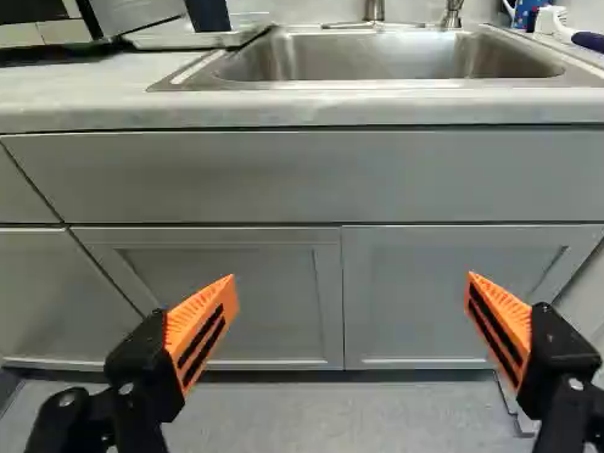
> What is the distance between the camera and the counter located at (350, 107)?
From the look of it, the counter located at (350, 107) is 13.3 inches from the camera.
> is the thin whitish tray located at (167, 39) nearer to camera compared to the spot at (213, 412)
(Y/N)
Y
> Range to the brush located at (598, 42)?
From the look of it, the brush located at (598, 42) is 16.1 inches from the camera.
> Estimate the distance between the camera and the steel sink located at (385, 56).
Looking through the camera, the steel sink located at (385, 56) is about 26.7 inches away.
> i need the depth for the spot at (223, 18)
The distance from the camera to the spot at (223, 18) comes out to 23.1 inches.
